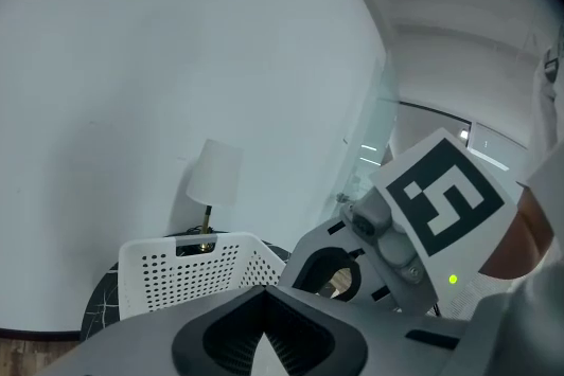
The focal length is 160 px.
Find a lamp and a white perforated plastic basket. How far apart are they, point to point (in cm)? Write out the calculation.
Lamp: pixel (213, 183), depth ≈ 42.7 cm
White perforated plastic basket: pixel (157, 280), depth ≈ 24.3 cm
Offset across the image ≈ 20.4 cm
Depth offset = 42.7 - 24.3 = 18.4 cm
Distance = √(offset across the image² + depth offset²) = √(20.4² + 18.4²) = 27.5 cm
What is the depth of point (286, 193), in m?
0.892
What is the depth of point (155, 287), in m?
0.244
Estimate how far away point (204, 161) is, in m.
0.421
